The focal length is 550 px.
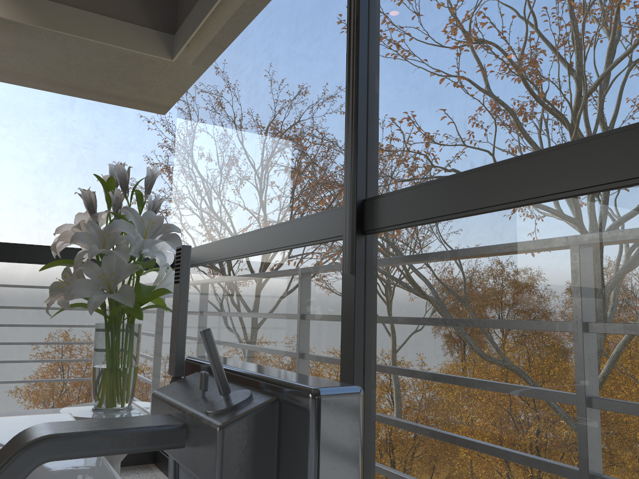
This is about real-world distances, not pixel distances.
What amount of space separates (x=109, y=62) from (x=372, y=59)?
17.2 feet

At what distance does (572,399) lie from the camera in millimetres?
3564

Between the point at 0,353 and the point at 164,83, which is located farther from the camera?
the point at 164,83

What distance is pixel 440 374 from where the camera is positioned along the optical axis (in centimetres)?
411

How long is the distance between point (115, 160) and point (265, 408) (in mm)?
5362

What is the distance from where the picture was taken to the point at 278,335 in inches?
136

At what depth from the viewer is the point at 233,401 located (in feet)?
1.92

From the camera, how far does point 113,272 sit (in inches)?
64.0

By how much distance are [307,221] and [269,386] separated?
1.11 meters

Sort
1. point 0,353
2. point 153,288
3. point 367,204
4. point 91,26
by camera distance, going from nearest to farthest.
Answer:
1. point 367,204
2. point 153,288
3. point 91,26
4. point 0,353

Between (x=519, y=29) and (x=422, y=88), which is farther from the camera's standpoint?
(x=422, y=88)

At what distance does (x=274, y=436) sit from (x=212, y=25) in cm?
703

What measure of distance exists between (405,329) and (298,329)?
2.35 metres

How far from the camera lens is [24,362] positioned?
304 inches

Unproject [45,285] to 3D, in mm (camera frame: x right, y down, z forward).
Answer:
(-2390, 449, 4833)

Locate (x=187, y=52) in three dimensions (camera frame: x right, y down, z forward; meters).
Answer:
(-1.77, -2.44, 7.43)

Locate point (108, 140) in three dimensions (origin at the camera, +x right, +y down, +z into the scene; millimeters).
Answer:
(-2111, -933, 5530)

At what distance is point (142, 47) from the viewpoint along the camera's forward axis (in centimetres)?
304

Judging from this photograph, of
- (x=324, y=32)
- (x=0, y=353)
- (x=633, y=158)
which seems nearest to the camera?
(x=633, y=158)

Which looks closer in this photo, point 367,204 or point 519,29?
point 367,204

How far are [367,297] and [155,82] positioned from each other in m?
6.21

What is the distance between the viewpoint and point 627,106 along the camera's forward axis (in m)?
2.39

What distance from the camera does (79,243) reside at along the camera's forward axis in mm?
1703
